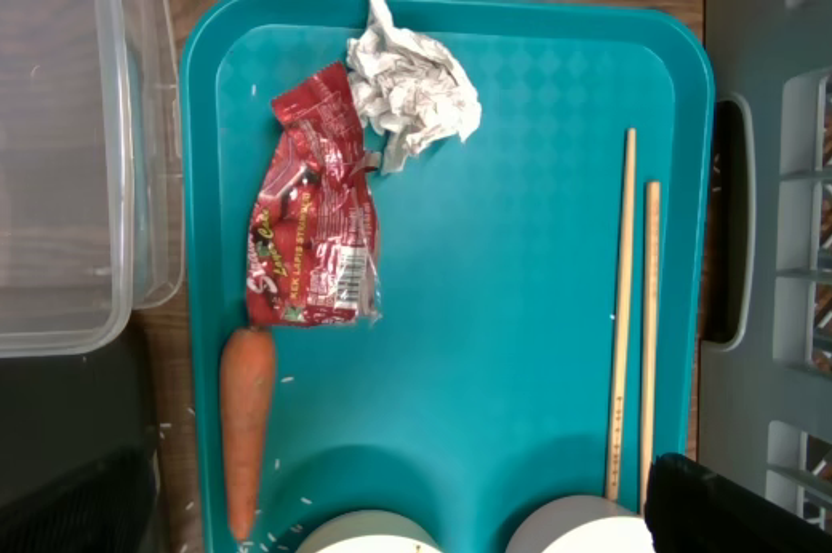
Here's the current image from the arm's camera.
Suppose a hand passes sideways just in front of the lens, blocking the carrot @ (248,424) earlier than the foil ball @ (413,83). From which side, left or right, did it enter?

left

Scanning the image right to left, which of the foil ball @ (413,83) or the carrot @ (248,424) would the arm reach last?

the carrot

